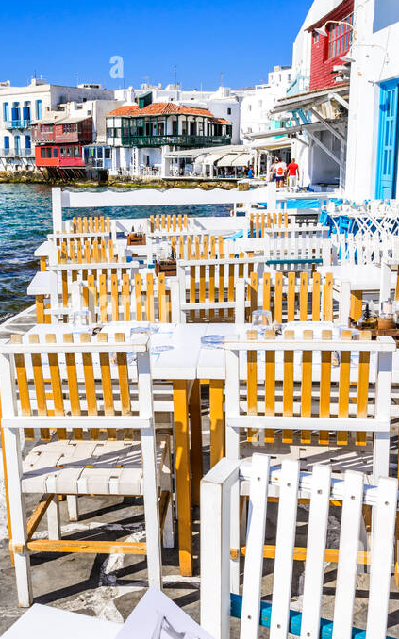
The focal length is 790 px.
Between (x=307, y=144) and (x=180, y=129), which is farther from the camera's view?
(x=180, y=129)

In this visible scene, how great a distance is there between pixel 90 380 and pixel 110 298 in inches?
88.2

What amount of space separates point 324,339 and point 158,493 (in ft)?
3.13

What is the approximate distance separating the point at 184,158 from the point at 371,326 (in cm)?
6169

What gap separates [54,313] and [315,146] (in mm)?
20830

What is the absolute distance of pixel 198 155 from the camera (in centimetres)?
6076

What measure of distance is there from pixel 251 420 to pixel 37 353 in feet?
2.66

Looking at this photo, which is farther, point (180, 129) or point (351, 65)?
point (180, 129)

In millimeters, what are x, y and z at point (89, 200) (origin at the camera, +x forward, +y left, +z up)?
(9851, 1389, 1494)

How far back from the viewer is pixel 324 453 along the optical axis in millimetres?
4001

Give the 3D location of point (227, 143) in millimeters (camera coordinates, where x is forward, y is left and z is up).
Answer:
(66048, -2205, 14416)

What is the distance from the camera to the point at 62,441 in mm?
3445

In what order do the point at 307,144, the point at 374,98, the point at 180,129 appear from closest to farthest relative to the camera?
the point at 374,98 → the point at 307,144 → the point at 180,129

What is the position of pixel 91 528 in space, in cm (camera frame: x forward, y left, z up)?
(355, 49, -96)

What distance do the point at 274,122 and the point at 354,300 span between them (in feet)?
105

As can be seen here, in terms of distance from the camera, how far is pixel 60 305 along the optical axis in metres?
5.58

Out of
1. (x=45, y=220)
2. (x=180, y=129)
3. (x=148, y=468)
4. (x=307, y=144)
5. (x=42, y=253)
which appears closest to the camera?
(x=148, y=468)

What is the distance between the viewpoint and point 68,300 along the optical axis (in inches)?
223

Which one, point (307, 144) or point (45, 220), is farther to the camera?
point (45, 220)

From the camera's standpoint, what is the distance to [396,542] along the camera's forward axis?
3171mm

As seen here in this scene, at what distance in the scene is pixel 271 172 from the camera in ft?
129

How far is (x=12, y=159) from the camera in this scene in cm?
7523

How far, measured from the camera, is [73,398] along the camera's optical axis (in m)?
2.87
